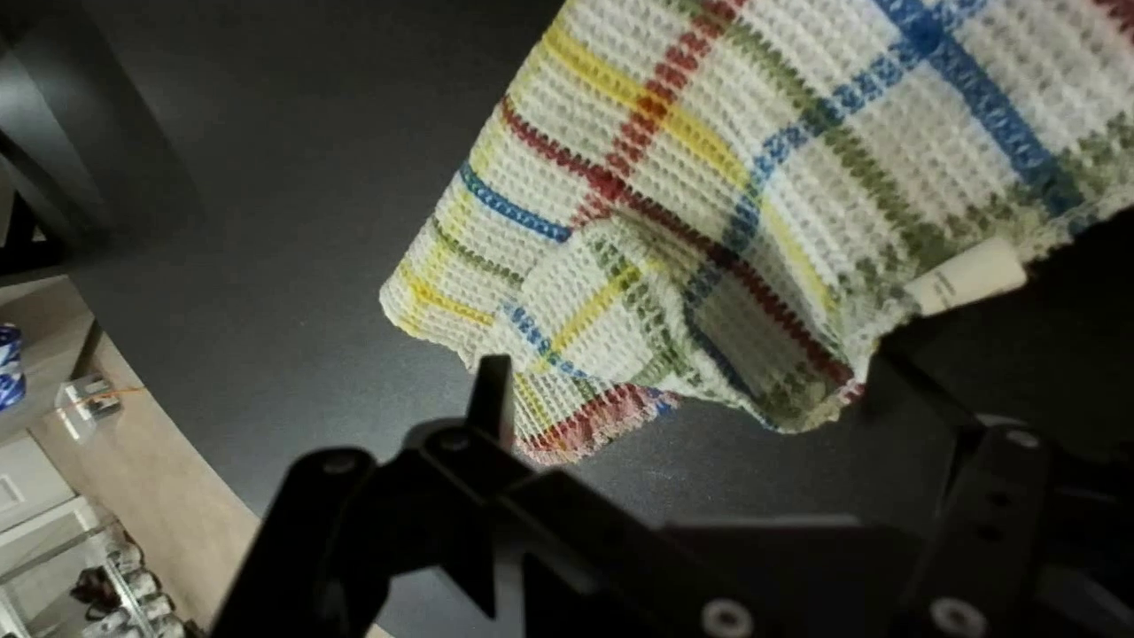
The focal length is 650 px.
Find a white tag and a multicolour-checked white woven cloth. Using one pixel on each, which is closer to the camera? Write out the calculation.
White tag: pixel (982, 273), depth ≈ 14.6 cm
Multicolour-checked white woven cloth: pixel (746, 156), depth ≈ 18.8 cm
Compare the depths: 14.6 < 18.8
Answer: white tag
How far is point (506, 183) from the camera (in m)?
0.22
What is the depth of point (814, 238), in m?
0.17
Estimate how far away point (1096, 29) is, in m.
0.14
